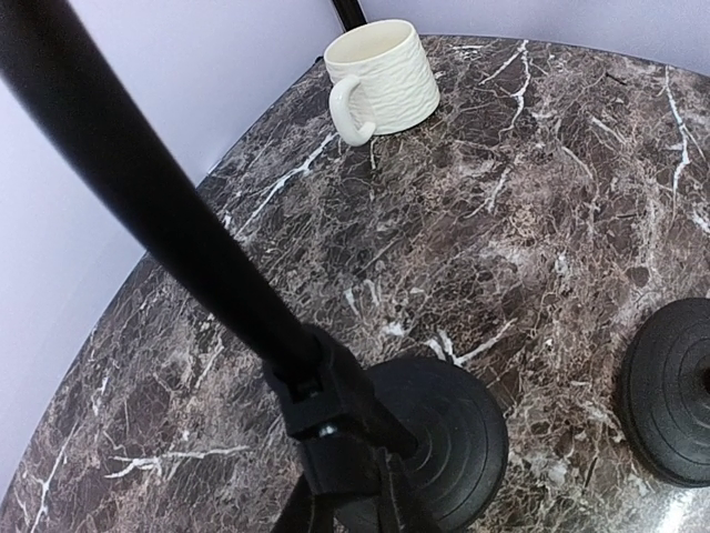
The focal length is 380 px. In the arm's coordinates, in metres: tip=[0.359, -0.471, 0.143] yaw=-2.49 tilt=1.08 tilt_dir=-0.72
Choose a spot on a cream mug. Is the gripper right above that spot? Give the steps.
Cream mug: pixel (385, 91)
Where the gripper would land: (354, 469)
Error right in the image ≈ 0.011 m
Error up in the image ≈ 0.301 m
Image right, in the arm's axes = (cos(yaw), sin(yaw)) = (cos(-2.49), sin(-2.49)) = (-0.795, -0.606)
Image up, in the arm's axes = (-sin(yaw), cos(yaw)) = (0.606, -0.795)
Move = error right × image right + error up × image up = 0.011 × (-0.795, -0.606) + 0.301 × (0.606, -0.795) = (0.174, -0.246) m
Goal = tip + move = (0.359, -0.471) + (0.174, -0.246) = (0.533, -0.717) m
Distance to move = √(0.174² + (-0.246)²) = 0.301 m
Lined up (within 0.02 m)? 0.301 ≥ 0.02, so no
